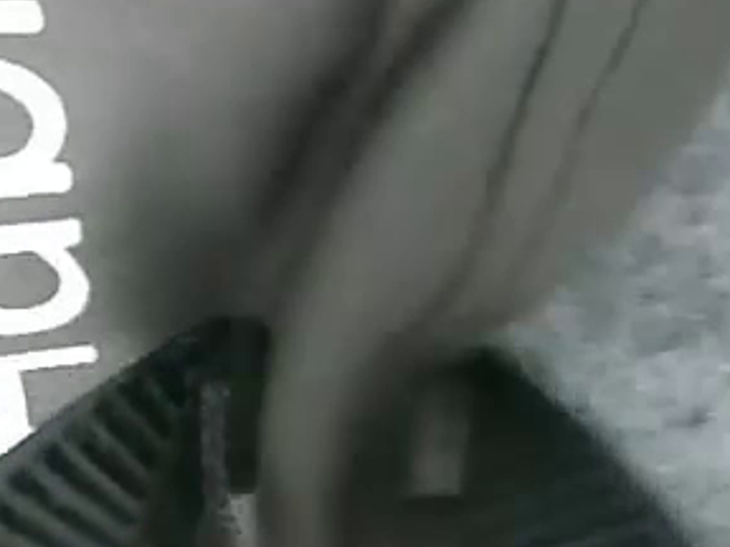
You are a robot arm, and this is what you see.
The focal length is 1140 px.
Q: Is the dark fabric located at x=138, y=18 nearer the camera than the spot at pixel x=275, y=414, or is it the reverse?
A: dark fabric located at x=138, y=18
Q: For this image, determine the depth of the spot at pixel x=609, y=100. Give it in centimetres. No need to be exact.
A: 10
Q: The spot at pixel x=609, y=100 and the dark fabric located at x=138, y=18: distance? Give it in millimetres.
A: 43
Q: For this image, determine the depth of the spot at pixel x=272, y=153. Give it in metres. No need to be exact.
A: 0.11
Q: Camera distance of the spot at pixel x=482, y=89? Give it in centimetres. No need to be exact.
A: 10
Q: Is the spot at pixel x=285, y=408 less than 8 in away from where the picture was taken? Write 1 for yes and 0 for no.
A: 1
